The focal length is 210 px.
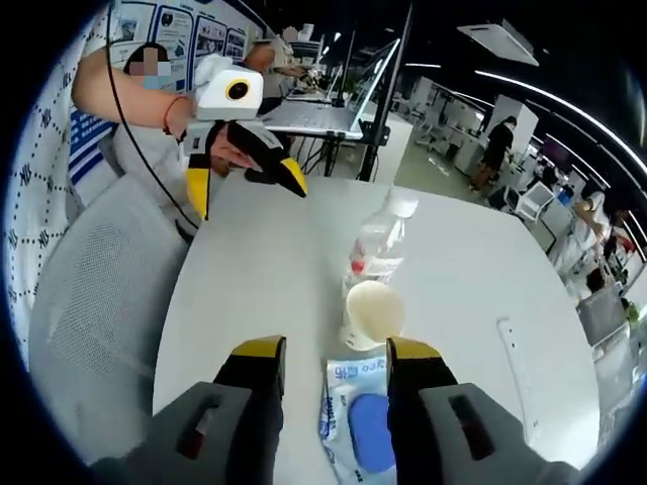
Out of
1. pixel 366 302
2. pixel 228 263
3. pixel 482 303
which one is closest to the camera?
pixel 366 302

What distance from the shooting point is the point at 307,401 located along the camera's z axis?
19.7cm

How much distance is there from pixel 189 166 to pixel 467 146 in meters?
4.45

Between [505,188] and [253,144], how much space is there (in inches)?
121.28

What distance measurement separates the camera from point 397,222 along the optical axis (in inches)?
8.07

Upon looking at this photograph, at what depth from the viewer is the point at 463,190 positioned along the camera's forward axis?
9.245 feet

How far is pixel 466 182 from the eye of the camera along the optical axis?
10.363ft

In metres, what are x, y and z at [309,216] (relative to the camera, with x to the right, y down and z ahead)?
(-0.049, -0.058, 0.426)

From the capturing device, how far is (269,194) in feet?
1.50

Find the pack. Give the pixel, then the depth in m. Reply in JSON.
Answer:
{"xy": [362, 418], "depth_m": 0.181}

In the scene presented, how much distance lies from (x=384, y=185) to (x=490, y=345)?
0.49m

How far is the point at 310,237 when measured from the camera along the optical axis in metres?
0.38

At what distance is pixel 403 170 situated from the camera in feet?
8.99

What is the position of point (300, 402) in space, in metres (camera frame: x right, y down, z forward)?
(-0.038, 0.180, 0.194)

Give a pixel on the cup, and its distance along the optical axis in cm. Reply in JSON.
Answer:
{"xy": [370, 313], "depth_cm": 21.1}

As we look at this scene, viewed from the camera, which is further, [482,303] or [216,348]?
[482,303]

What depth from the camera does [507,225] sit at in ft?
2.08

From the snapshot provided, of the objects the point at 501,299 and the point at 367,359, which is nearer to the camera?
the point at 367,359

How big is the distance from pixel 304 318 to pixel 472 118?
18.514ft

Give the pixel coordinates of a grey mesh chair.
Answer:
(96, 302)
